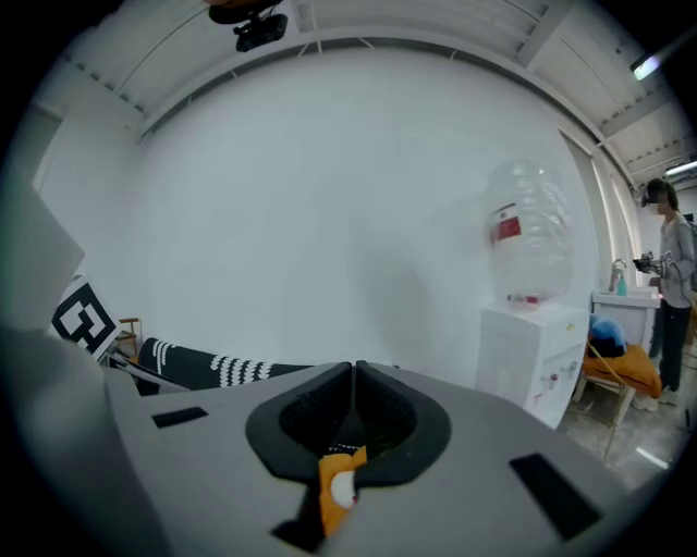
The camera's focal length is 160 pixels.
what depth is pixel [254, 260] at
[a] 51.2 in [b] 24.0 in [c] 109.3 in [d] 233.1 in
b
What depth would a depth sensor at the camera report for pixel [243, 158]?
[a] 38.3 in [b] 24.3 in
b
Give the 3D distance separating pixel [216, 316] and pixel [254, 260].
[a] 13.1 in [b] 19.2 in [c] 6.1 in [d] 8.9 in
a
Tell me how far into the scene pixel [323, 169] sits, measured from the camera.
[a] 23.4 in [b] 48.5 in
a
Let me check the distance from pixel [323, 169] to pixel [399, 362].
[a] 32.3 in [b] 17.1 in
a
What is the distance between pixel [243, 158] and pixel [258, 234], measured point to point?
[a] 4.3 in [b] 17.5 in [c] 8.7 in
b
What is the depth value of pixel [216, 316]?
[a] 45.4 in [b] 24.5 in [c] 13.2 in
b
